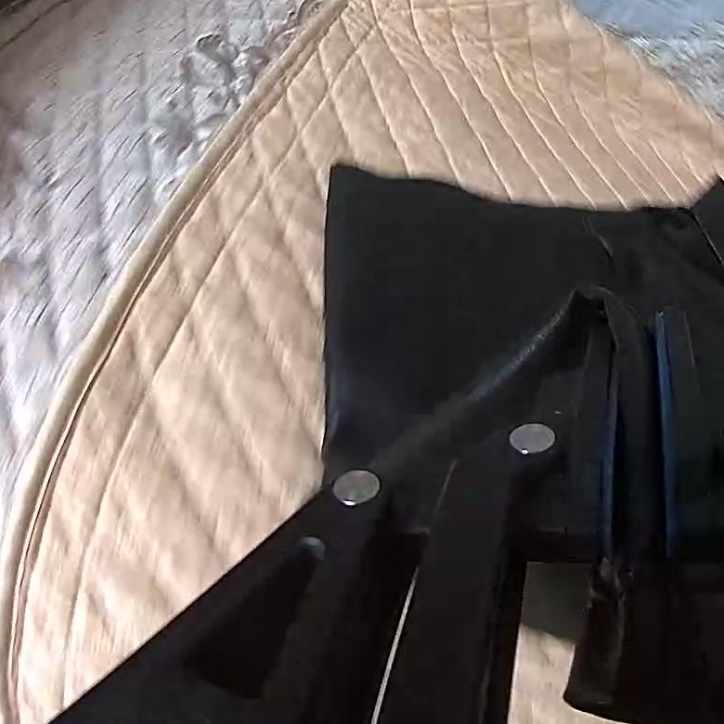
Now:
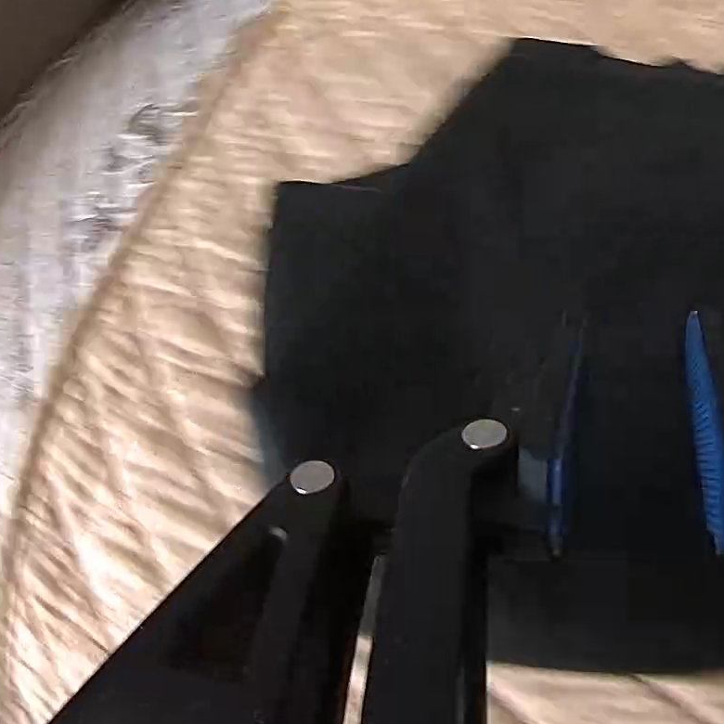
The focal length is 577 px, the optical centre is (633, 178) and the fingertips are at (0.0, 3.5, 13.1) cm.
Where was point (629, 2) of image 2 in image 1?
[588, 99]
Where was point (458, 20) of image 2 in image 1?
[468, 69]
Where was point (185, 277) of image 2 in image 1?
[260, 201]
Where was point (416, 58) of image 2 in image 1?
[437, 90]
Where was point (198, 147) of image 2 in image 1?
[270, 97]
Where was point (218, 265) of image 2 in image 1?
[287, 202]
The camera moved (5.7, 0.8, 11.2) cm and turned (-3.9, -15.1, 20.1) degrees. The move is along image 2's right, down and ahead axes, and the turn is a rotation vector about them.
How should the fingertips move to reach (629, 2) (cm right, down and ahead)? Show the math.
Same point in image 1: (588, 99)
Lens distortion: small
Without the rotation = (588, 99) rotated by (3.9, 15.1, -20.1) degrees = (706, 52)
Parallax in x = 706 - 629 = 77 px
Pixels from centre = 706 - 633 = 73 px
Depth = (focal length × move right - pixels from centre × move ahead) / parallax = (577 × 5.7 - 73 × 11.2) / 77 = (3288.9 - 817.6) / 77 = 2471.3 / 77 = 32.1 cm
Right of the camera ≈ -0.2 cm
Down from the camera ≈ -10.1 cm
Offset = (right, down, depth) - fingertips = (-0.2, -10.1, 32.1) - (0.0, 3.5, 13.1) = (-0.2, -13.6, 19.0) cm
Between the fingers? no
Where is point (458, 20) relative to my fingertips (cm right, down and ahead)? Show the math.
Same point in image 1: (468, 69)
Lens distortion: small
Without the rotation = (468, 69) rotated by (3.9, 15.1, -20.1) degrees = (588, 70)
Parallax in x = 588 - 458 = 130 px
Pixels from centre = 588 - 633 = -45 px
Depth = (focal length × move right - pixels from centre × move ahead) / parallax = (577 × 5.7 - (-45) × 11.2) / 130 = (3288.9 - (-504)) / 130 = 3792.9 / 130 = 29.2 cm
Right of the camera ≈ -9.4 cm
Down from the camera ≈ -8.5 cm
Offset = (right, down, depth) - fingertips = (-9.4, -8.5, 29.2) - (0.0, 3.5, 13.1) = (-9.4, -12.0, 16.1) cm
Between the fingers? no
